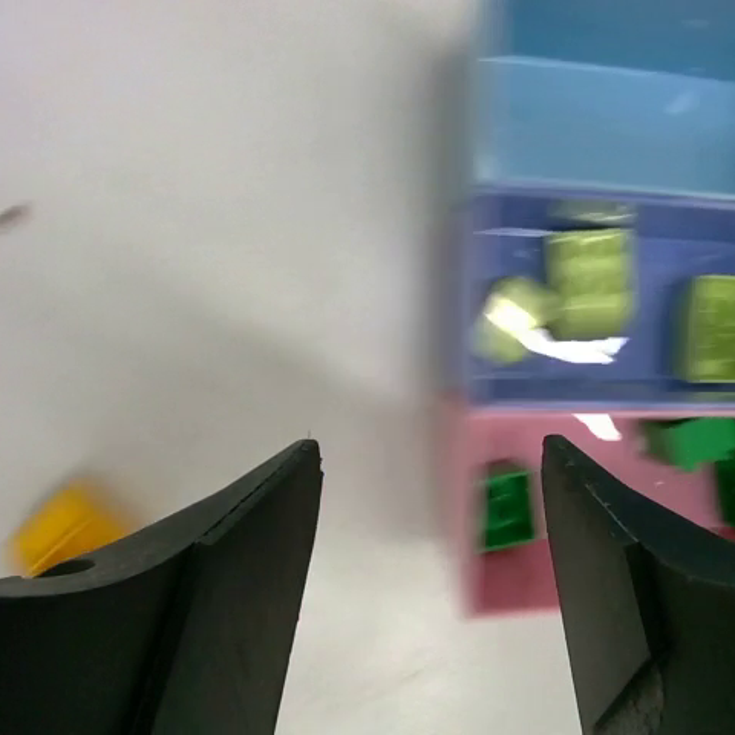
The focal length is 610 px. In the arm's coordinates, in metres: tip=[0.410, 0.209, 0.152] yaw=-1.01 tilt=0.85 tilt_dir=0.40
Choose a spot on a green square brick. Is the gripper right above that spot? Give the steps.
Green square brick: at (507, 524)
Spot straight below the gripper: (391, 404)
Offset right in the picture ≈ 0.046 m
Offset up in the picture ≈ -0.050 m
Picture right, in the arm's axes = (cos(yaw), sin(yaw)) = (cos(-1.01), sin(-1.01)) = (0.532, -0.847)
Picture up, in the arm's axes = (-sin(yaw), cos(yaw)) = (0.847, 0.532)
Move = offset right × picture right + offset up × picture up = 0.046 × (0.532, -0.847) + (-0.050) × (0.847, 0.532) = (-0.018, -0.066) m
Goal = tip + move = (0.410, 0.209) + (-0.018, -0.066) = (0.392, 0.143) m
Length of the move = √((-0.018)² + (-0.066)²) = 0.068 m
Lined up (within 0.02 m)? 0.068 ≥ 0.02, so no
